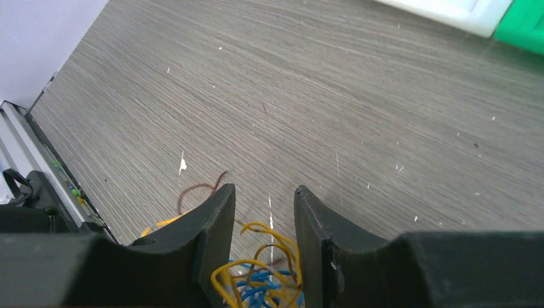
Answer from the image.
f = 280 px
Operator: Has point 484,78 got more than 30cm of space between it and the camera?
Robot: No
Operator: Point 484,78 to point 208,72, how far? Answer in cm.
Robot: About 23.2cm
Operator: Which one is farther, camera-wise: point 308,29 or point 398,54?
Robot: Point 308,29
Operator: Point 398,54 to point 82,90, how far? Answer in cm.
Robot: About 39.3cm
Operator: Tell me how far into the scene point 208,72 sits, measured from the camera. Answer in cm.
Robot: About 28.6cm
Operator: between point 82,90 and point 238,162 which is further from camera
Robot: Point 82,90
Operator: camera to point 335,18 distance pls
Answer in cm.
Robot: About 24.1cm
